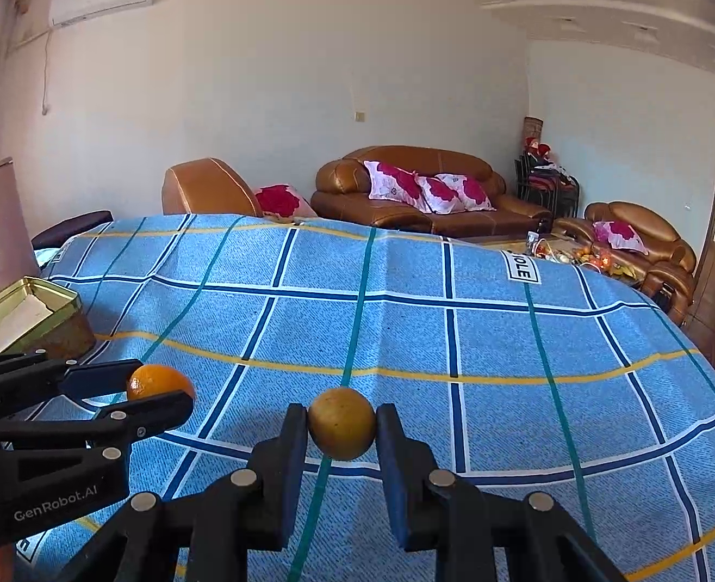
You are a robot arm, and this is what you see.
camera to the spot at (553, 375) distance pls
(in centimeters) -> 22.0
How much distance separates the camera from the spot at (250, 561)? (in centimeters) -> 11.0
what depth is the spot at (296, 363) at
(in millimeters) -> 240
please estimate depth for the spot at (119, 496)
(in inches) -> 2.9
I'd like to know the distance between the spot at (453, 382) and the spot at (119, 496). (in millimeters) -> 210
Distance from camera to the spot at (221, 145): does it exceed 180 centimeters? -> Yes.
